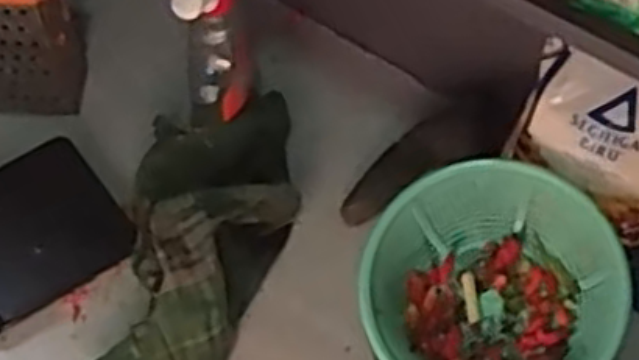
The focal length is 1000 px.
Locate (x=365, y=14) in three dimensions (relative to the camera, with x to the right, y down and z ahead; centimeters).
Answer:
(4.8, -17.2, 103.4)

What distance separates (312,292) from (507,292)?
0.536 ft

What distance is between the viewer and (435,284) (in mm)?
800

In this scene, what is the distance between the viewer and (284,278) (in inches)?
33.37

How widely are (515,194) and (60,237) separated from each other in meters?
0.378

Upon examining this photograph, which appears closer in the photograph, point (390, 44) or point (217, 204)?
point (217, 204)

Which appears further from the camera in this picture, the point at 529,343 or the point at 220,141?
the point at 220,141

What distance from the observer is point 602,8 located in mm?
666

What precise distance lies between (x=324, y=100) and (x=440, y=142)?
12.9 cm

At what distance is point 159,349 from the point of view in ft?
2.484

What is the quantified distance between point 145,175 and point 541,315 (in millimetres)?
353

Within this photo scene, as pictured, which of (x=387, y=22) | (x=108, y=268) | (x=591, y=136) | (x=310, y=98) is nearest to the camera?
(x=591, y=136)

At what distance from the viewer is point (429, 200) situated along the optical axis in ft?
2.573

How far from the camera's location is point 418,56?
1054 mm

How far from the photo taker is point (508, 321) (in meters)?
0.784

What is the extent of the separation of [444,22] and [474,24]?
0.101ft

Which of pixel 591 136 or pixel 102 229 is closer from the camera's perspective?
pixel 591 136

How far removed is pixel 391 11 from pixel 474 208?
0.306 meters

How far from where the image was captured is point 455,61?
104.9cm

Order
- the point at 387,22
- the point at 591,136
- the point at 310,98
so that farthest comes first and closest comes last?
the point at 387,22, the point at 310,98, the point at 591,136

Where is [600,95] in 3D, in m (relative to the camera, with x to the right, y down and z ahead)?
(0.212, -0.064, 0.742)

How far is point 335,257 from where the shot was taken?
85.5 centimetres

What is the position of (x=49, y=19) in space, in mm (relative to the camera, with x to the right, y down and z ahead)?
(-219, -130, 816)
